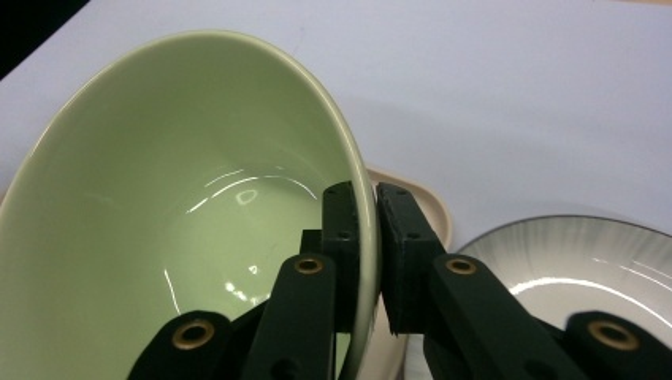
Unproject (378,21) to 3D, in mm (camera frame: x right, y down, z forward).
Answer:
(42, -166, 337)

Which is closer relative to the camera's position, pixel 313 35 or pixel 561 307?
pixel 561 307

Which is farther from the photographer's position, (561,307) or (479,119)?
(479,119)

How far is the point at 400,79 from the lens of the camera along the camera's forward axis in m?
0.295

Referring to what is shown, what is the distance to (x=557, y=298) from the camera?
0.185 meters

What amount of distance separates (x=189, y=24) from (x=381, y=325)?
396mm

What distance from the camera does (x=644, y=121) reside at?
23.2 cm

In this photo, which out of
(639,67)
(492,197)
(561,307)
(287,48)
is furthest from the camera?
(287,48)

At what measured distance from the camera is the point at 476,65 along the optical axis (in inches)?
11.22

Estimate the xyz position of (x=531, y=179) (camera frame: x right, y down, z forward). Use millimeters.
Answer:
(131, -7, 228)

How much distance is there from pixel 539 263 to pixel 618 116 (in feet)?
0.436

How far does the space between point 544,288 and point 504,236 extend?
36 millimetres

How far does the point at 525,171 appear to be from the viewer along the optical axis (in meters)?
0.232

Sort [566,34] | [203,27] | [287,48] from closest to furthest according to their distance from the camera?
[566,34]
[287,48]
[203,27]

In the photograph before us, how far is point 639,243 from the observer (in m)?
0.175

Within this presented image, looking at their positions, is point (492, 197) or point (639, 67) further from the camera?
point (639, 67)

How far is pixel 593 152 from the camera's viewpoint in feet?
0.749

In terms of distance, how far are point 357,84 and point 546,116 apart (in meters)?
0.149

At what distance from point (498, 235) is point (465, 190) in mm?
52

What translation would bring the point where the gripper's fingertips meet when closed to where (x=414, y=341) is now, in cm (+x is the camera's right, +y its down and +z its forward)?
(3.1, 7.1, 6.2)

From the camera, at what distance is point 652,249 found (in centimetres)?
17.3

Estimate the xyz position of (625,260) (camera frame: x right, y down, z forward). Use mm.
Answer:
(152, 37, 179)

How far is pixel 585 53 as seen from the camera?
0.269 meters

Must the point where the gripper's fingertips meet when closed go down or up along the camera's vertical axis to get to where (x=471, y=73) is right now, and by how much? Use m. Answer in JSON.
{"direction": "up", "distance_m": 0.102}

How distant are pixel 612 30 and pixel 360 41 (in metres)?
0.205

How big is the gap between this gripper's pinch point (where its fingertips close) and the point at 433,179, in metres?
0.145

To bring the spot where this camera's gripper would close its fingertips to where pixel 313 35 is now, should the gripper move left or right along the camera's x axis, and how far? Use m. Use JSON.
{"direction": "left", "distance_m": 0.031}
